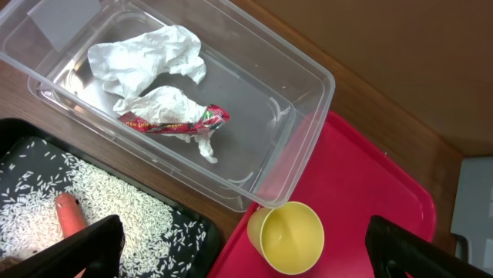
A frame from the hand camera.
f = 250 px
The distance from the gripper fingertips to the red wrapper is what?
A. 0.050 meters
B. 0.105 meters
C. 0.024 meters
D. 0.219 meters
-> D
The yellow cup, relative to the gripper: left side or right side?
A. right
B. left
-> A
Give the along-axis distance from the fingertip plane to the yellow cup.
A. 0.173 meters
B. 0.274 meters
-> A
